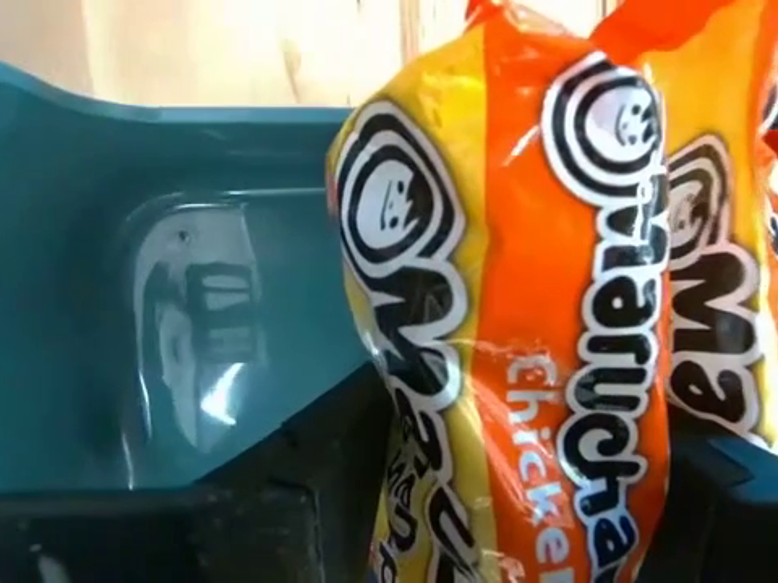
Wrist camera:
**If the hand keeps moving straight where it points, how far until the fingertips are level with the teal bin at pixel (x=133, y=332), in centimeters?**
About 5 cm

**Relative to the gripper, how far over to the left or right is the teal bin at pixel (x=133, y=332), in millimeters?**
103 mm left

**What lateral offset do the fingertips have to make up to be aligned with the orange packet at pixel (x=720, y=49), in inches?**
1 in right

